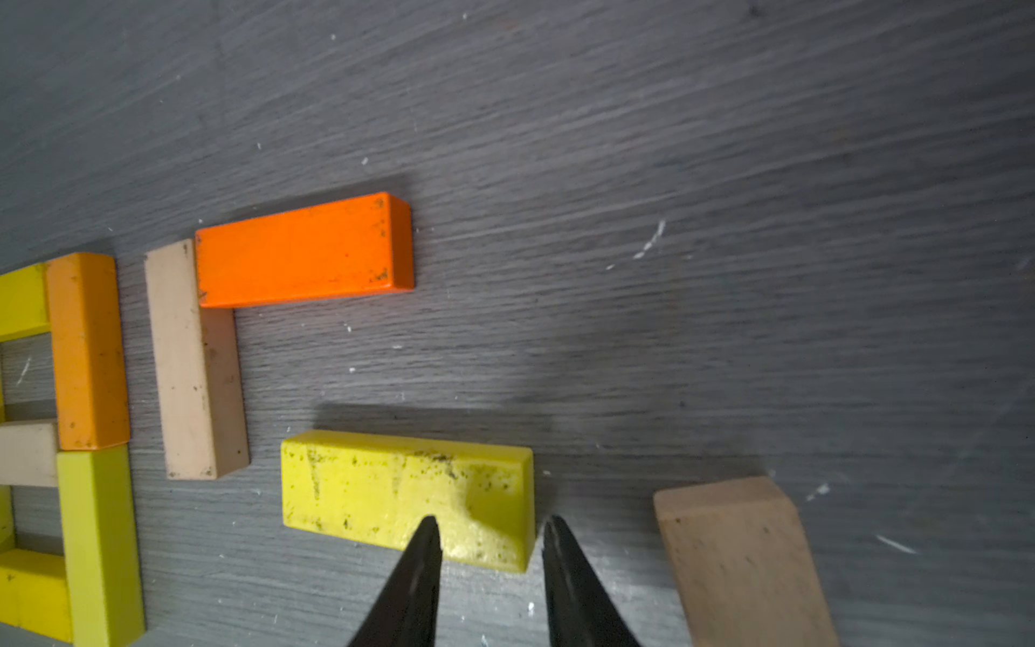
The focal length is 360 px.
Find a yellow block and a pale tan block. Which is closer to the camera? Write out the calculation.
Yellow block: pixel (392, 492), depth ≈ 11.2 cm
Pale tan block: pixel (190, 358), depth ≈ 14.5 cm
Depths: 11.2 < 14.5
Closer: yellow block
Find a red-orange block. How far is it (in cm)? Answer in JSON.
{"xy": [303, 253], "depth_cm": 12.5}
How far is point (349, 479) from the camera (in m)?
0.117
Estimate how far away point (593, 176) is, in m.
0.106
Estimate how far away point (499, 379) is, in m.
0.117
